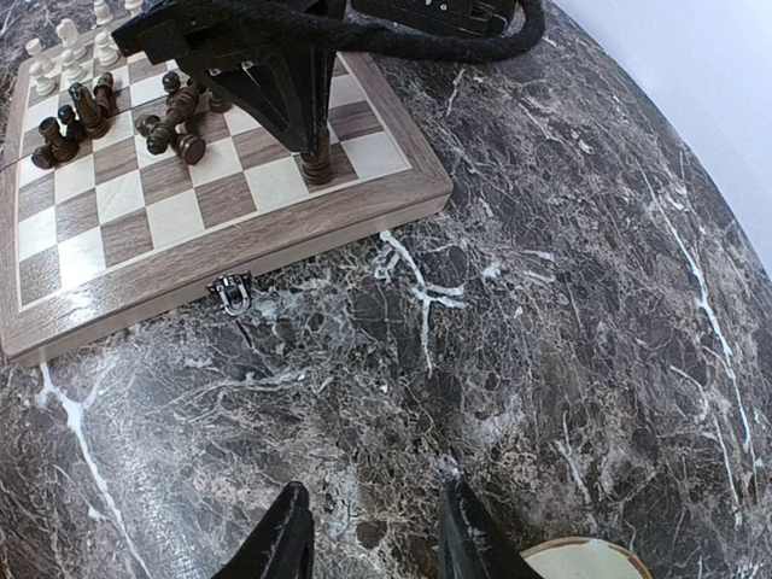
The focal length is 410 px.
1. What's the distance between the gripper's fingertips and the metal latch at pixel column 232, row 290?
15.5 cm
